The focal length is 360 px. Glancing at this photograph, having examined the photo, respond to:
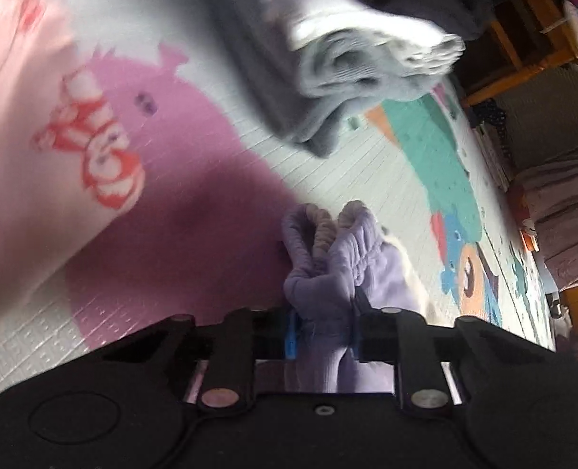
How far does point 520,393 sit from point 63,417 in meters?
0.089

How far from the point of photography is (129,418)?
0.054 metres

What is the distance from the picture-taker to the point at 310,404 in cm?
6.3

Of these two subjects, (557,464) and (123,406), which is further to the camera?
(123,406)

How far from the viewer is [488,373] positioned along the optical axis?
0.063 metres

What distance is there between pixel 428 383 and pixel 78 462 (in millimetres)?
69

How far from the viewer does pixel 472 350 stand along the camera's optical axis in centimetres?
7.5

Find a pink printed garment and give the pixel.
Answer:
[24, 135]

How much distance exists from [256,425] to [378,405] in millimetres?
24

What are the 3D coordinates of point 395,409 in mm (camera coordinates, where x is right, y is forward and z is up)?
(20, 60, -34)

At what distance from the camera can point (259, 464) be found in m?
0.048

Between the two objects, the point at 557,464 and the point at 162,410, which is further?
the point at 162,410

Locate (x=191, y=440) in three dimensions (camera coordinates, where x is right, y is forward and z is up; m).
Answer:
(-0.018, 0.053, -0.036)

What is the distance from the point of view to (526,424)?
0.155 ft

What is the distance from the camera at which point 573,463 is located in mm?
34

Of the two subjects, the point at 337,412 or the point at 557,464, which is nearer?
the point at 557,464

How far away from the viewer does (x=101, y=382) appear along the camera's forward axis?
62 millimetres

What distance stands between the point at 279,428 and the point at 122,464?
28mm
